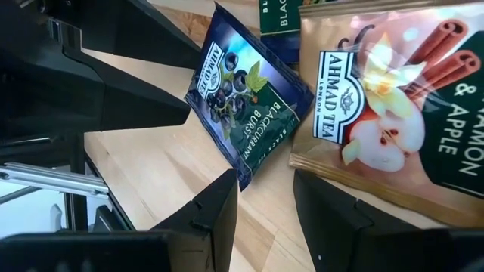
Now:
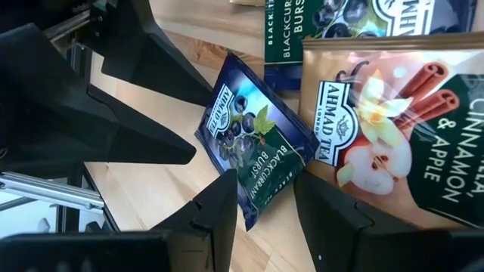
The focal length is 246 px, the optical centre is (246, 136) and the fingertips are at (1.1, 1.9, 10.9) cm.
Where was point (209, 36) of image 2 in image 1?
[198, 5]
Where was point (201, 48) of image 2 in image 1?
[192, 22]
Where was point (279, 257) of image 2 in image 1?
[283, 236]
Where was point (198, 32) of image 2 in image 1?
[187, 1]
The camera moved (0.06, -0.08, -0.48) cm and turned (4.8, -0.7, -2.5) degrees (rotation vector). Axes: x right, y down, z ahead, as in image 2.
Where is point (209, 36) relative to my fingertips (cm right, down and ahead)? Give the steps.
In image 1: (198, 5)
Lens distortion: small
Corrected for the turn = (198, 5) rotated by (-4.8, 0.7, 2.5) degrees = (208, 29)
Shift in y = 29 - 36 = -7 px, too small to triangulate
Estimated depth: about 13.8 cm
Right of the camera = (x - centre x) * depth / focal length = (209 - 246) * 13.8 / 246 = -2.1 cm
Down from the camera = (y - centre y) * depth / focal length = (36 - 136) * 13.8 / 246 = -5.6 cm
From the fingertips = (right, down, depth) - fingertips = (-2.1, -5.6, 13.8) - (1.1, 1.9, 10.9) = (-3.2, -7.5, 2.9) cm
Would the fingertips close on that exact spot? no
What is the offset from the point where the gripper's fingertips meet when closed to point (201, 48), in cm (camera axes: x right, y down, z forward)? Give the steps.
In image 1: (192, 22)
Lens distortion: small
Corrected for the turn = (192, 22) rotated by (-4.8, 0.7, 2.5) degrees = (201, 44)
Shift in y = 44 - 48 = -4 px, too small to triangulate
Estimated depth: about 14.2 cm
Right of the camera = (x - centre x) * depth / focal length = (201 - 246) * 14.2 / 246 = -2.6 cm
Down from the camera = (y - centre y) * depth / focal length = (48 - 136) * 14.2 / 246 = -5.1 cm
From the fingertips = (right, down, depth) - fingertips = (-2.6, -5.1, 14.2) - (1.1, 1.9, 10.9) = (-3.7, -7.0, 3.3) cm
Would the fingertips close on that exact spot? no
